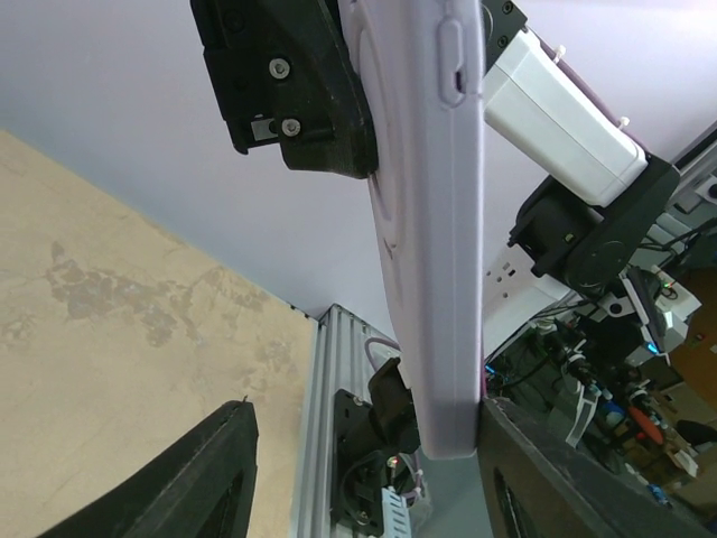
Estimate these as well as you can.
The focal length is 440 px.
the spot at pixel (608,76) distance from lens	66.0 centimeters.
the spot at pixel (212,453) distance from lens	7.0 centimeters.
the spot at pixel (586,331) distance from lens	163.4 centimeters.
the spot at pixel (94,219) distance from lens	57.7 centimeters.
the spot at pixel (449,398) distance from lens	9.1 centimeters.
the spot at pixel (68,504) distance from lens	32.7 centimeters.
